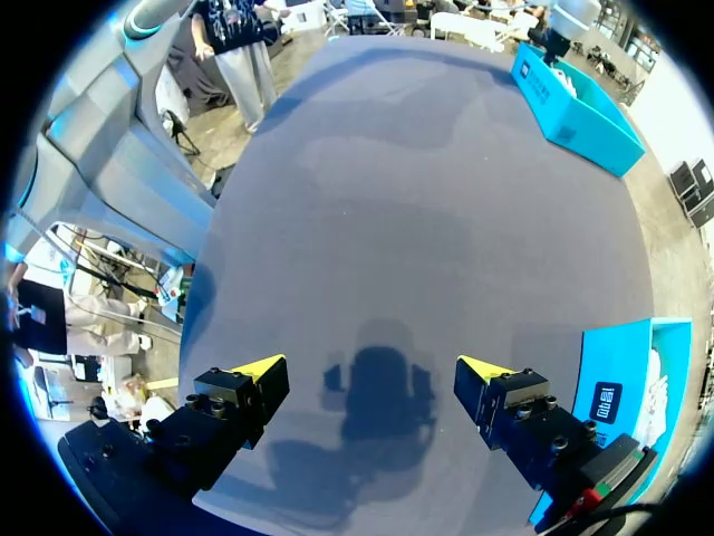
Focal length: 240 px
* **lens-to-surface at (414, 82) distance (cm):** 41.5
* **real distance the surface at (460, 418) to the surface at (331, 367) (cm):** 17.5
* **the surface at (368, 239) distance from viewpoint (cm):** 31.0
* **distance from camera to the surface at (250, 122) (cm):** 133.0
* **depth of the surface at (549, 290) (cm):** 27.2
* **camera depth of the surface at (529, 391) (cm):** 6.4
